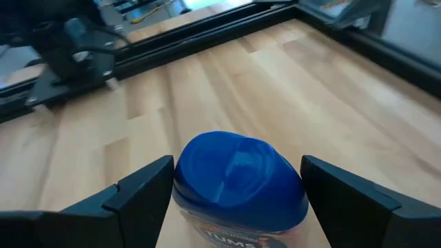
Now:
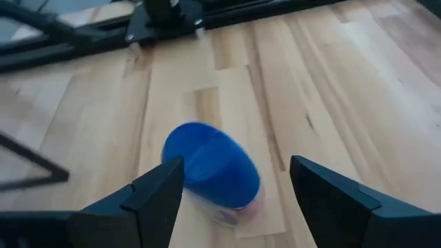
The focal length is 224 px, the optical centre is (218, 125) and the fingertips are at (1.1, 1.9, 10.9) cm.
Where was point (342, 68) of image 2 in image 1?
[253, 95]
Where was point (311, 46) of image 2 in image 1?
[223, 79]
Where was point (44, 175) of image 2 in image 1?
out of view
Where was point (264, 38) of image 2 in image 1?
[178, 79]
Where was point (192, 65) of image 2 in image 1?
[104, 118]
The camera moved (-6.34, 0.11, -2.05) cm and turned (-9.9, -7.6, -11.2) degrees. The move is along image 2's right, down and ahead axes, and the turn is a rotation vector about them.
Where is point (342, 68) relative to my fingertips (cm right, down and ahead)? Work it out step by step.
Same point in image 1: (253, 95)
Lens distortion: small
Corrected for the turn = (253, 95) rotated by (9.9, 7.6, 11.2) degrees = (296, 64)
Disparity in x = 296 - 342 = -46 px
Pixels from centre = 296 - 218 = 78 px
Depth = (focal length * move right - pixels from centre * move ahead) / disparity = (224 * (-6.34) - 78 * (-2.05)) / (-46) = (-1420.16 - (-159.9)) / (-46) = -1260.26 / (-46) = 27.4 cm
Right of the camera ~ 15.3 cm
Down from the camera ~ -7.1 cm
From the fingertips = (right, down, depth) - fingertips = (15.3, -7.1, 27.4) - (1.1, 1.9, 10.9) = (14.2, -9.0, 16.5) cm
Between the fingers? no
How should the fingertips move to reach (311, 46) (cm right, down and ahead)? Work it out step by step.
Same point in image 1: (223, 79)
Lens distortion: small
Corrected for the turn = (223, 79) rotated by (9.9, 7.6, 11.2) degrees = (267, 41)
Disparity in x = 267 - 311 = -44 px
Pixels from centre = 267 - 218 = 49 px
Depth = (focal length * move right - pixels from centre * move ahead) / disparity = (224 * (-6.34) - 49 * (-2.05)) / (-44) = (-1420.16 - (-100.45)) / (-44) = -1319.71 / (-44) = 30.0 cm
Right of the camera = (x - centre x) * depth / focal length = (311 - 218) * 30.0 / 224 = 12.5 cm
Down from the camera = (y - centre y) * depth / focal length = (46 - 125) * 30.0 / 224 = -10.6 cm
From the fingertips = (right, down, depth) - fingertips = (12.5, -10.6, 30.0) - (1.1, 1.9, 10.9) = (11.4, -12.5, 19.1) cm
Between the fingers? no
